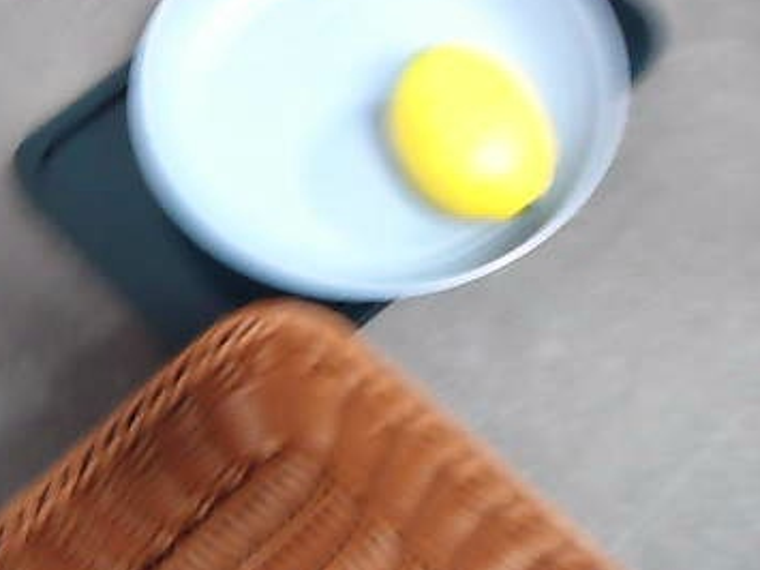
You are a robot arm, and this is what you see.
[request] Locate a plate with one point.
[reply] [264, 73]
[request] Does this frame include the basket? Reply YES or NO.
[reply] YES
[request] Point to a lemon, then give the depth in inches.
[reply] [469, 133], 15 inches
